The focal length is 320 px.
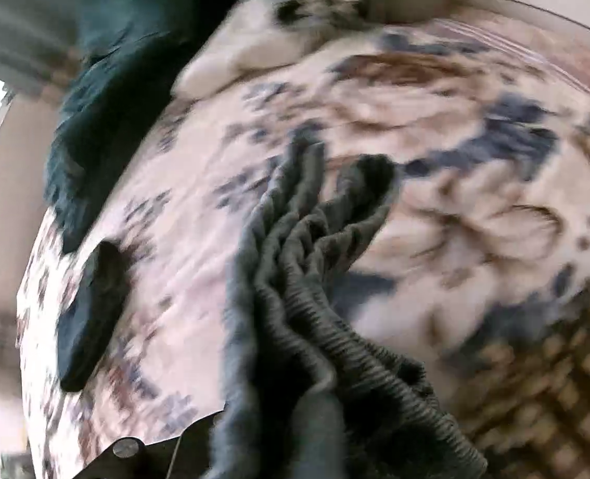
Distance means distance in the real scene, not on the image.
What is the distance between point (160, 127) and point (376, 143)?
1.933 ft

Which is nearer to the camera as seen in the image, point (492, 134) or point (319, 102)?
point (492, 134)

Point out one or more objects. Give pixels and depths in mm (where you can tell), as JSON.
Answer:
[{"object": "white pillow", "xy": [242, 44]}, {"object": "blanket", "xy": [439, 139], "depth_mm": 276}, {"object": "dark folded garment", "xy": [91, 315], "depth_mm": 478}, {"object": "dark green cloth", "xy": [117, 76]}, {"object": "pants", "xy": [310, 284]}]

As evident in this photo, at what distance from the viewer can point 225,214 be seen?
0.420 m

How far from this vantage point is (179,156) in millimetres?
572

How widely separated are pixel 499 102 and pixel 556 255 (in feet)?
0.537

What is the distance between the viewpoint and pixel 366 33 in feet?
1.312

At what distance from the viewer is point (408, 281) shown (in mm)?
244

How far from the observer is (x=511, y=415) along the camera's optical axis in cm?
16.0

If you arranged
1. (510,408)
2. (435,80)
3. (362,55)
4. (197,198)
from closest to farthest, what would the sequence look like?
(510,408), (435,80), (362,55), (197,198)

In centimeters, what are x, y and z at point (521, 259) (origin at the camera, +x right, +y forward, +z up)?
(16.9, 19.7, -1.0)

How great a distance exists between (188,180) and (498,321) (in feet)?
1.588

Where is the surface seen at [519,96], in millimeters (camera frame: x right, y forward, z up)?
(223, 240, 149)

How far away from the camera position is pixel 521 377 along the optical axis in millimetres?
167

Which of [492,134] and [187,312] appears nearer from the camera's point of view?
[492,134]

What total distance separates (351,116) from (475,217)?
193mm

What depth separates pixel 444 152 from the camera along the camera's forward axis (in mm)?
267

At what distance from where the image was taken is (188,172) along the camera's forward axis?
20.80 inches
